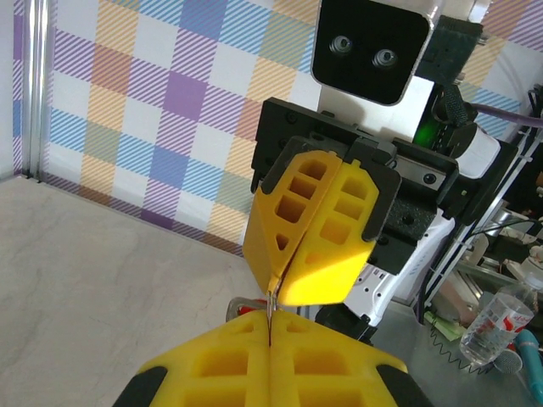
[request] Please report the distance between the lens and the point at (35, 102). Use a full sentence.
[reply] The distance between the lens and the point at (35, 102) is 0.757 meters.
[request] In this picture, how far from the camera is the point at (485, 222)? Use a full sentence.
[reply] The scene depth at the point at (485, 222) is 0.714 meters.
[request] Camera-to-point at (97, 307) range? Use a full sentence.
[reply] The distance between the lens and the point at (97, 307) is 0.533 meters.
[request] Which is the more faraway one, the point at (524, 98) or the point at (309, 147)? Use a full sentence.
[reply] As for the point at (524, 98) and the point at (309, 147), the farther away is the point at (524, 98).
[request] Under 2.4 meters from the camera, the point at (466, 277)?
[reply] Yes
